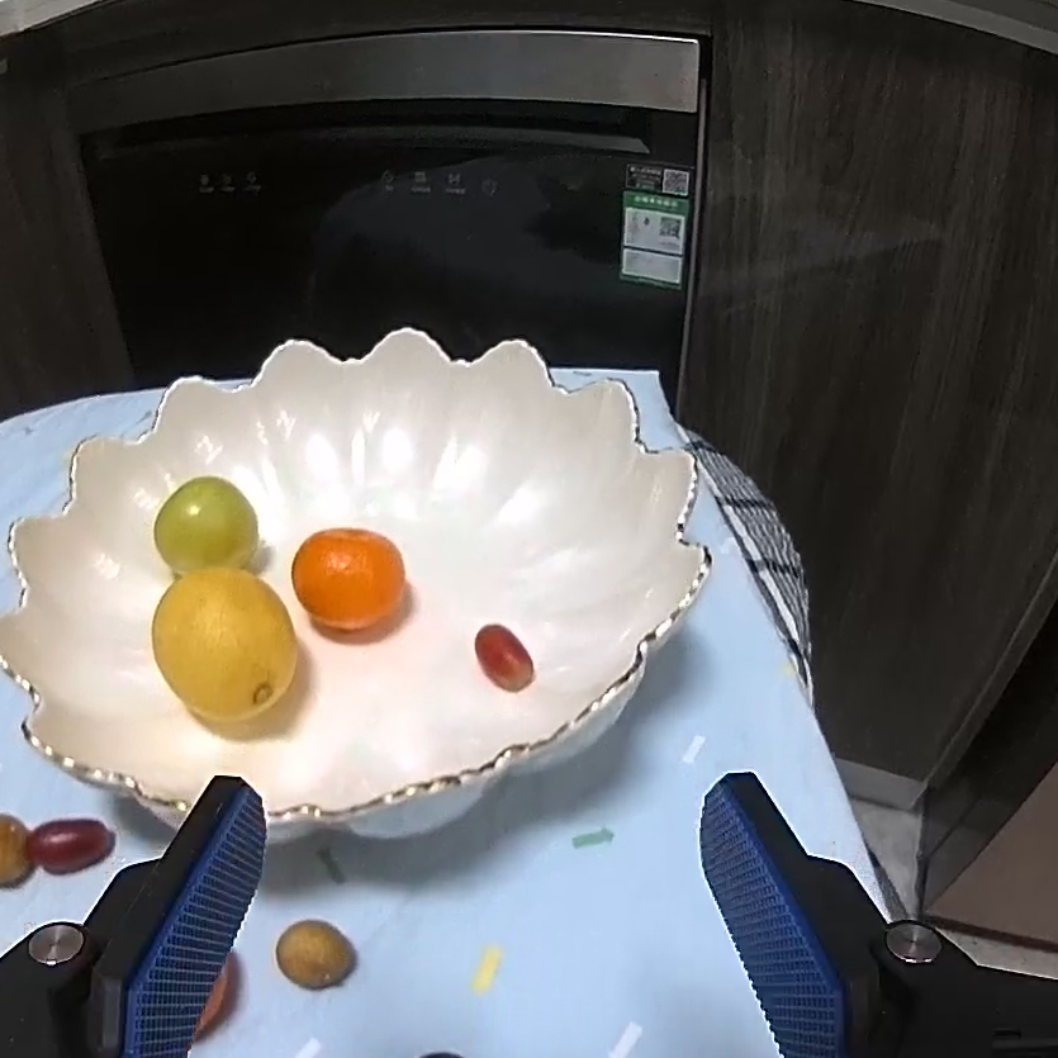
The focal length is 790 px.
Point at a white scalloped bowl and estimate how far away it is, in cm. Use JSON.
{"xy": [522, 498], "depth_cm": 36.9}
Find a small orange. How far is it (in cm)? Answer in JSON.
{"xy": [346, 572], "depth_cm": 30.5}
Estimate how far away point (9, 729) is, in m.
0.298
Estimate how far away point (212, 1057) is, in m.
0.200
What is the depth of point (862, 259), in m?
0.424
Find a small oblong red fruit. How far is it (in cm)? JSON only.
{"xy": [58, 847], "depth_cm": 24.3}
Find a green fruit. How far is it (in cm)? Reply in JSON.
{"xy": [205, 526], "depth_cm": 32.7}
